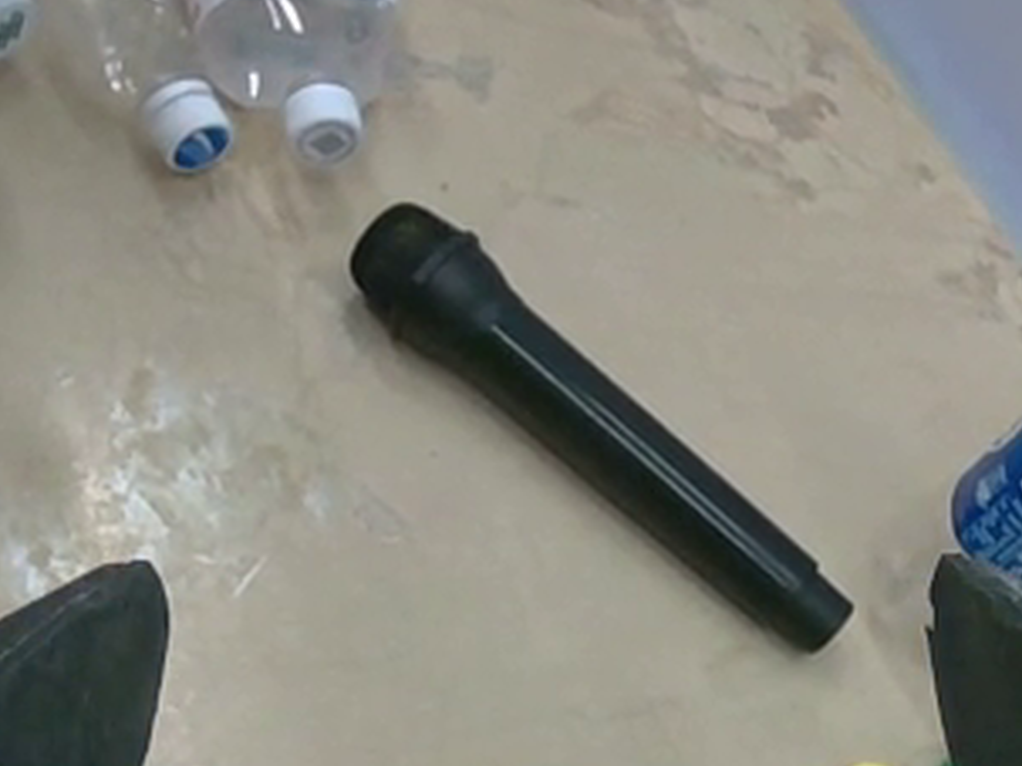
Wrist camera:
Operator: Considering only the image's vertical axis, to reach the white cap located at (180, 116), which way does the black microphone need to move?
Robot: Up
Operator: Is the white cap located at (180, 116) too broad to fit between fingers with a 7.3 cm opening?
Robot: No
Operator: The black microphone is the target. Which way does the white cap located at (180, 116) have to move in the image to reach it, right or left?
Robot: Right
